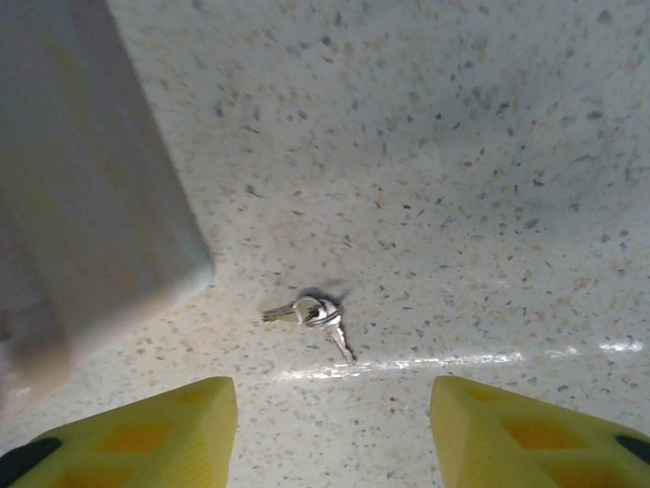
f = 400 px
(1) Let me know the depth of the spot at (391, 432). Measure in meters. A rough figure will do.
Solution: Its depth is about 0.16 m.
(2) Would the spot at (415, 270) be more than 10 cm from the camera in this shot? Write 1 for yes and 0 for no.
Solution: 1
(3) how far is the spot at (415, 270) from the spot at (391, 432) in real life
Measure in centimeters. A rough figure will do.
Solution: ~7 cm
